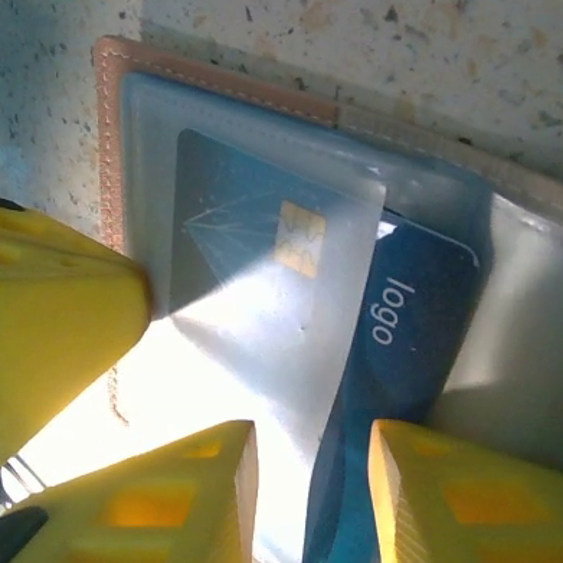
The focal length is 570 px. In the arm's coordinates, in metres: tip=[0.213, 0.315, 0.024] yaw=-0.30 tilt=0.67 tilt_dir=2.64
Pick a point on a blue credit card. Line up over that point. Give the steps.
Blue credit card: pixel (425, 275)
Where the gripper would land: (336, 430)
Gap right in the image ≈ 0.015 m
Gap up in the image ≈ 0.033 m
Image right, in the arm's axes = (cos(yaw), sin(yaw)) = (cos(-0.30), sin(-0.30)) = (0.955, -0.296)
Image up, in the arm's axes = (-sin(yaw), cos(yaw)) = (0.296, 0.955)
Move = gap right · image right + gap up · image up = 0.015 · (0.955, -0.296) + 0.033 · (0.296, 0.955) = (0.024, 0.027) m
Target = tip + move = (0.213, 0.315) + (0.024, 0.027) = (0.237, 0.342) m
Distance to move = √(0.024² + 0.027²) = 0.036 m
Lined up before the move (within 0.02 m)? 0.036 ≥ 0.02, so no
